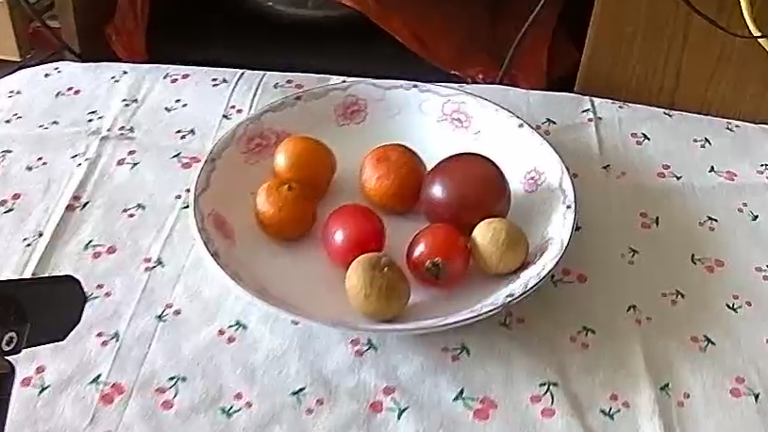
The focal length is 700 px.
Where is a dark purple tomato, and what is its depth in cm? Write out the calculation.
Pixel: (466, 188)
Edges: (425, 180), (509, 205)
Size in pixels = sqrt((509 - 425)**2 + (205 - 180)**2) = 88 px
Actual size ~ 4.1 cm
Depth = focal length * actual size / size in pixels = 700 * 4.1 / 88 = 32.6 cm
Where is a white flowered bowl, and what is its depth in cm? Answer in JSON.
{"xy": [541, 185], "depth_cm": 35.1}
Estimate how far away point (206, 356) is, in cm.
28.7
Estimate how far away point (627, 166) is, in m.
0.400
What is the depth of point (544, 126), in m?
0.410
